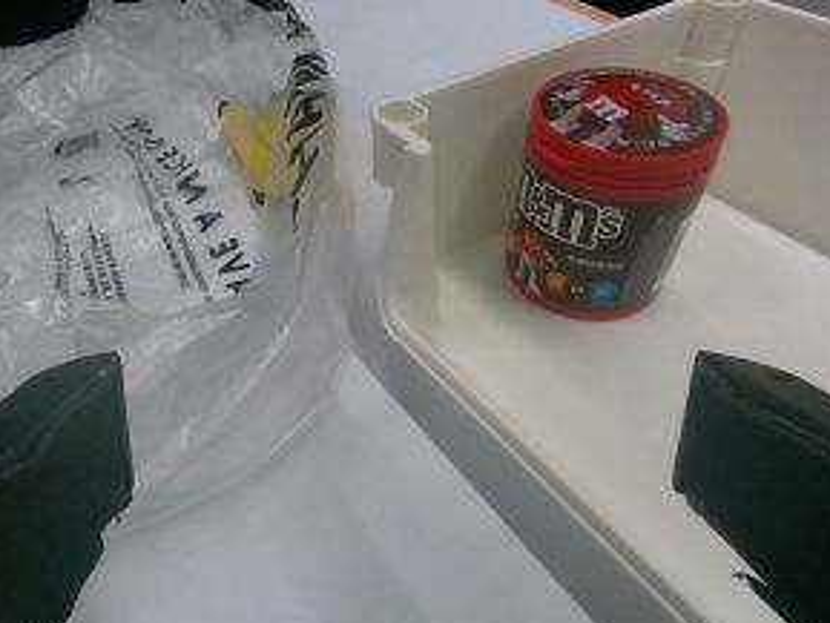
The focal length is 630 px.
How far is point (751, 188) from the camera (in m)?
0.287
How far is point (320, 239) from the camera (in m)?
0.204
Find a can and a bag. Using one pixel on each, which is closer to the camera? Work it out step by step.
Can: at (627, 127), depth ≈ 20.1 cm
Bag: at (101, 208), depth ≈ 30.4 cm
Depths: 20.1 < 30.4
Closer to the camera: can
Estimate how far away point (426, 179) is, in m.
0.193
